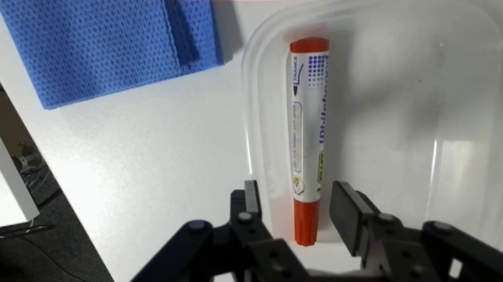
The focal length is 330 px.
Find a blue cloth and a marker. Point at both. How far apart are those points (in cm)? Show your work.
Blue cloth: at (102, 47), depth ≈ 21.1 cm
Marker: at (308, 49), depth ≈ 17.8 cm
Offset in the image plane ≈ 12.4 cm
Depth offset = 21.1 − 17.8 = 3.3 cm
Distance = √(offset in the image plane² + depth offset²) = √(12.4² + 3.3²) = 12.8 cm
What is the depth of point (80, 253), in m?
1.420
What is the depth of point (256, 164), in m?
0.234
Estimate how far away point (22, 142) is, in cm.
52.8
